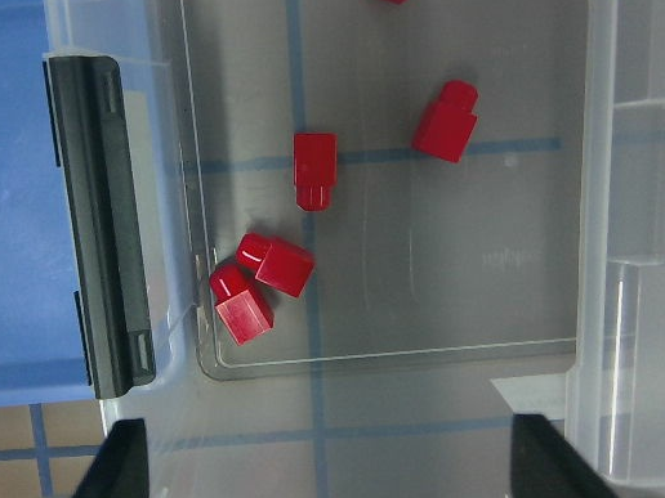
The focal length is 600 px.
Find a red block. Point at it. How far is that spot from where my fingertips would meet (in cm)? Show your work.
Where the fingertips would meet: pixel (325, 428), depth ≈ 16.0 cm
Red block: pixel (282, 264), depth ≈ 43.9 cm
Forward = object depth - fingertip depth = 43.9 - 16.0 = 27.9 cm
Right of the fingertips ≈ -1.0 cm
Down from the fingertips ≈ -2.1 cm
Total distance = √(forward² + right² + down²) = √(27.9² + (-1.0)² + (-2.1)²) = 28.0 cm
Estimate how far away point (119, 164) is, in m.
0.303
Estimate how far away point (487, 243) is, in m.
0.474
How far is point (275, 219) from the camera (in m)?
0.470
